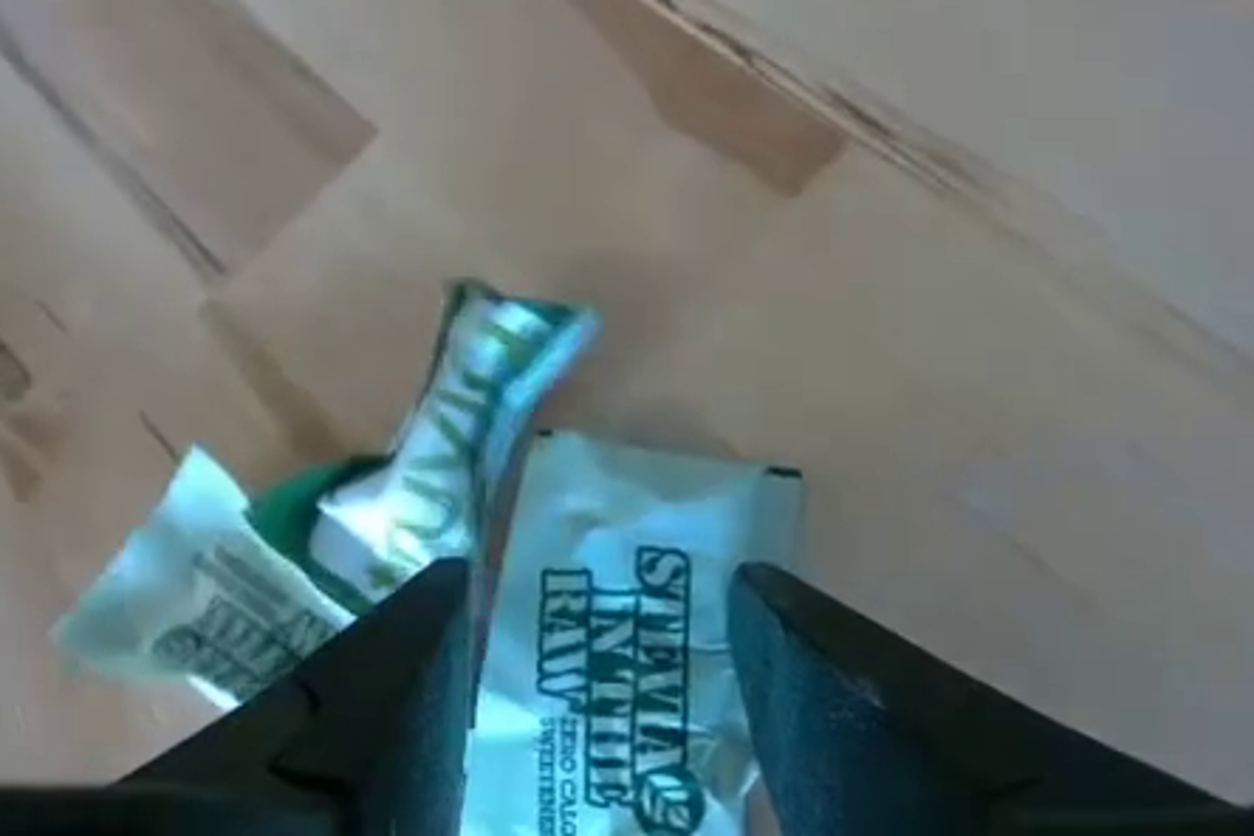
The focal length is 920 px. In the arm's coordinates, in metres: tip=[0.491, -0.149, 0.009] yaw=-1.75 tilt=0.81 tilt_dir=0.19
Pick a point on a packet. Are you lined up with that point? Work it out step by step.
Packet: at (608, 741)
Going straight down, the gripper lands at: (622, 615)
Offset right in the picture ~ -0.001 m
Offset up in the picture ~ -0.014 m
Picture right, in the arm's axes = (cos(yaw), sin(yaw)) = (cos(-1.75), sin(-1.75)) = (-0.178, -0.984)
Picture up, in the arm's axes = (-sin(yaw), cos(yaw)) = (0.984, -0.178)
Move = offset right * picture right + offset up * picture up = -0.001 * (-0.178, -0.984) + (-0.014) * (0.984, -0.178) = (-0.014, 0.003) m
Goal = tip + move = (0.491, -0.149) + (-0.014, 0.003) = (0.477, -0.146) m
Distance to move = sqrt((-0.014)**2 + 0.003**2) = 0.014 m
Lined up (within 0.02 m)? 0.014 < 0.02, so yes
